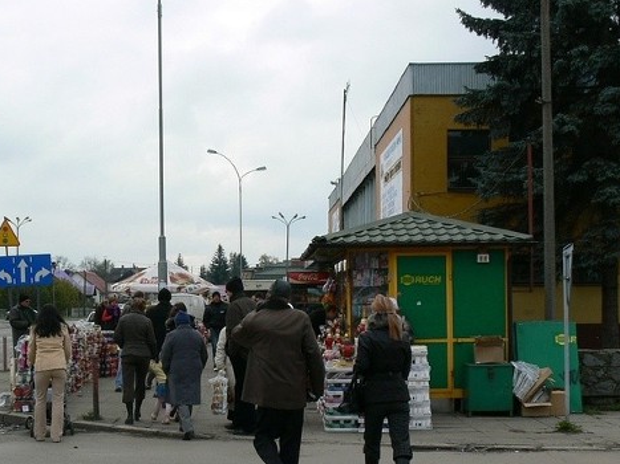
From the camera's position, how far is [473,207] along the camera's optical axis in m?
27.3

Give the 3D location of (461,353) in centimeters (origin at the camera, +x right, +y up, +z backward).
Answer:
(222, -179, -1556)

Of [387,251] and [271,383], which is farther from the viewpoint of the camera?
[387,251]

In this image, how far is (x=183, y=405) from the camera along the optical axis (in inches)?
524

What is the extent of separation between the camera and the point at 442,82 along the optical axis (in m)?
27.9

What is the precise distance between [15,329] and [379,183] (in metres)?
19.8

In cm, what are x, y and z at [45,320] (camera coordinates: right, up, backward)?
(-329, -110, -1301)

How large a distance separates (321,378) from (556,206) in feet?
55.7

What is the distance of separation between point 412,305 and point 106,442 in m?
4.90

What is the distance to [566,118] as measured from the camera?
23.0 meters

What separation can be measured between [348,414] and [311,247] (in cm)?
328

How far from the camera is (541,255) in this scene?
25.2m

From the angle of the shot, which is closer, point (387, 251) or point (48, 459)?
point (48, 459)

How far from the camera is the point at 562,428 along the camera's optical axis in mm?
14008

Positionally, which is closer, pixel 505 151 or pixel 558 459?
pixel 558 459

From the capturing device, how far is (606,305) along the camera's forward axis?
24.7m

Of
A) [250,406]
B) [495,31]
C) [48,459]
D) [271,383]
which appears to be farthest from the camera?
[495,31]

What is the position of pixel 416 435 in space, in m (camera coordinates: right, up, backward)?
(1.37, -2.62, -13.60)

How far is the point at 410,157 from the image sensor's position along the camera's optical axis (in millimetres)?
27888

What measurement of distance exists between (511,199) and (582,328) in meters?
4.63

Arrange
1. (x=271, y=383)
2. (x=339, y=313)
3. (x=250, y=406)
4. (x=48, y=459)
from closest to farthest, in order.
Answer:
1. (x=271, y=383)
2. (x=48, y=459)
3. (x=250, y=406)
4. (x=339, y=313)

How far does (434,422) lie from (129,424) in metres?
4.26

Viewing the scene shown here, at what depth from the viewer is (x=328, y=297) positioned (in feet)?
63.3
